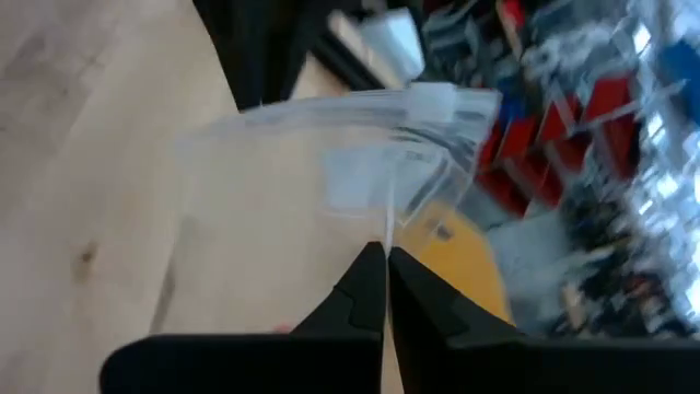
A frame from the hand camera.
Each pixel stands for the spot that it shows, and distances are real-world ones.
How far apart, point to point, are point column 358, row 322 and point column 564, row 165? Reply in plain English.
Roughly 328.8cm.
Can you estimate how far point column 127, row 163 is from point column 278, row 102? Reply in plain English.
About 15.5cm, straight-line.
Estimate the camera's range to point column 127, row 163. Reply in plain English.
Roughly 26.0cm from the viewpoint.
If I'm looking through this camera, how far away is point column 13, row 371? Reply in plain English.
It's roughly 18.0cm from the lens.
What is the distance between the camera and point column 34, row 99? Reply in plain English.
Roughly 22.8cm from the viewpoint.
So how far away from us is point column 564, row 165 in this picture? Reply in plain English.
I'd estimate 284.9cm.
